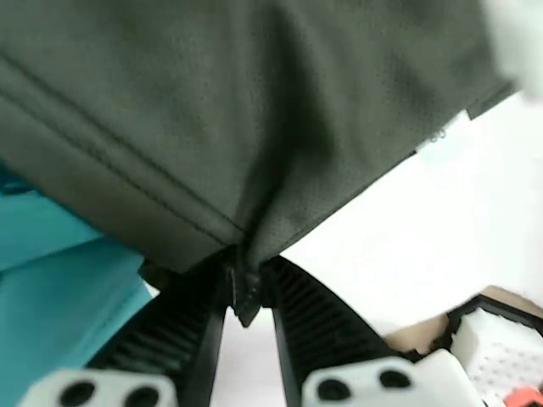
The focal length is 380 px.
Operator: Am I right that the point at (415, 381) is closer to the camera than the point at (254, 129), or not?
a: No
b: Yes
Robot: b
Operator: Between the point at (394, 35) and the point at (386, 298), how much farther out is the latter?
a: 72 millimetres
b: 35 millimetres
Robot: a
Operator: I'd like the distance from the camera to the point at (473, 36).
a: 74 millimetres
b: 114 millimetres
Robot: b
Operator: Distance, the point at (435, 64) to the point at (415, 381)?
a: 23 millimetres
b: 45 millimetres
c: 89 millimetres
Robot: c
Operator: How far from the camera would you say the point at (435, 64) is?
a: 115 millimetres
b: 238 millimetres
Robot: a
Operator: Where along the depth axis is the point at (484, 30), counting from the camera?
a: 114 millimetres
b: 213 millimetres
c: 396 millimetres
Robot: a
